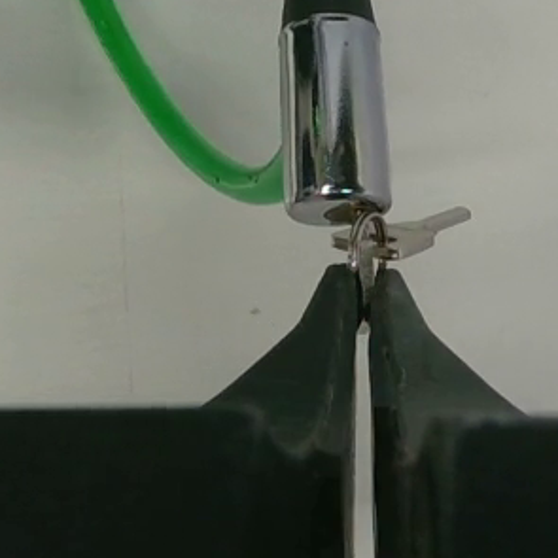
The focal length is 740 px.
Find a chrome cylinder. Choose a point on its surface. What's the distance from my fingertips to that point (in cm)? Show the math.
Where the fingertips would meet: at (366, 288), depth ≈ 14.9 cm
Chrome cylinder: at (335, 129), depth ≈ 14.9 cm
Forward = object depth - fingertip depth = 14.9 - 14.9 = 0.0 cm
Right of the fingertips ≈ -0.6 cm
Down from the fingertips ≈ -3.2 cm
Straight-line distance = sqrt(forward^2 + right^2 + down^2) = sqrt(0.0^2 + (-0.6)^2 + (-3.2)^2) = 3.3 cm
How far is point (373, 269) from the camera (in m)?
0.143
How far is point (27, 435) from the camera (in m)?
0.034
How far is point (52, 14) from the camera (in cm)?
28.8
